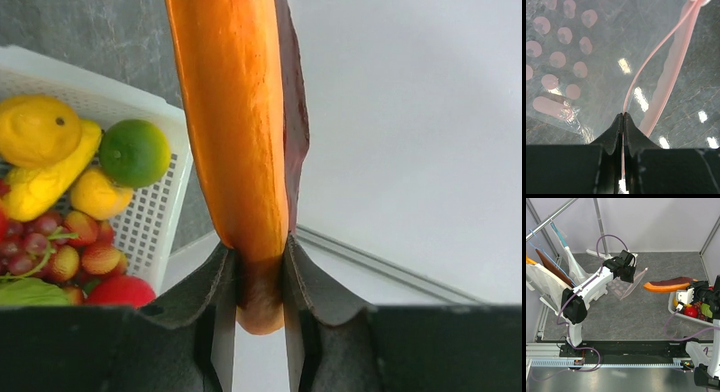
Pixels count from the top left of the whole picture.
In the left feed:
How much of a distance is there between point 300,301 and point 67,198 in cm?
38.3

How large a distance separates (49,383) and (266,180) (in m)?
0.086

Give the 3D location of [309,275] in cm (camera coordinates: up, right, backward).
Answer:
(-2.3, 1.4, -10.2)

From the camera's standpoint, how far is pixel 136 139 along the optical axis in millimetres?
362

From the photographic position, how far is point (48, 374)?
0.031m

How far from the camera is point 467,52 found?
0.526 meters

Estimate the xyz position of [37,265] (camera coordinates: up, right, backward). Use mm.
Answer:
(-63, -206, -323)

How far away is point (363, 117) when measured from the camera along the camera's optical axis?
64.1cm

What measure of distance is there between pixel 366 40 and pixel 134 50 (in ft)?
1.268

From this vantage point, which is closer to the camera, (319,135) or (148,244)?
(148,244)

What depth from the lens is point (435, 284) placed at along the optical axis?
0.652 meters

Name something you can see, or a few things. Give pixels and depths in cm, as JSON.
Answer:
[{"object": "yellow lemon", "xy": [34, 130], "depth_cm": 27.2}, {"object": "round green fruit", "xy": [135, 153], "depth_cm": 36.2}]

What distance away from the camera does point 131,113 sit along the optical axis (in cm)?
35.5

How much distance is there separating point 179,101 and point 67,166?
0.698 ft

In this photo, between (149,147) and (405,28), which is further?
(405,28)

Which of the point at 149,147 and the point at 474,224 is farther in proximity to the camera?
the point at 474,224

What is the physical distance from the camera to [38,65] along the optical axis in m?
0.250

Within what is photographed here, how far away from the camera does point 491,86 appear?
0.523 m
